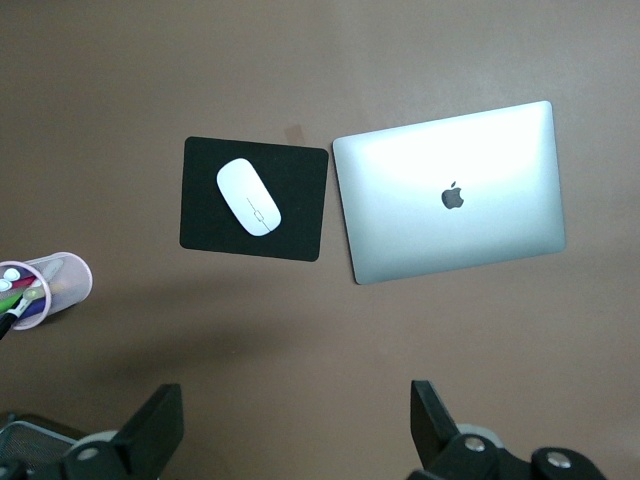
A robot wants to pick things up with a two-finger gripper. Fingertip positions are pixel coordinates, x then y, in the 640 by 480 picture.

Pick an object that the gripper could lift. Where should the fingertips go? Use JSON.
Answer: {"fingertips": [[227, 211], [272, 183]]}

